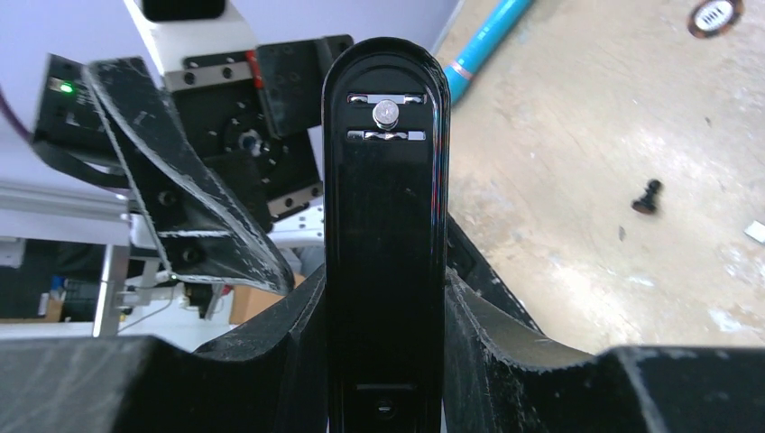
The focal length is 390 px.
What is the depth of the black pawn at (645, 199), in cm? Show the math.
True size ≈ 3.3 cm
Endpoints: (642, 213), (650, 181)
Size in pixels = sqrt((650 - 642)^2 + (213 - 181)^2) = 33 px
Depth = focal length * true size / size in pixels = 390 * 3.3 / 33 = 39.0 cm
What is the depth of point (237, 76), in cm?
21.2
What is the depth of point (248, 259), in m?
0.162
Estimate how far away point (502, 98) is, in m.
0.546
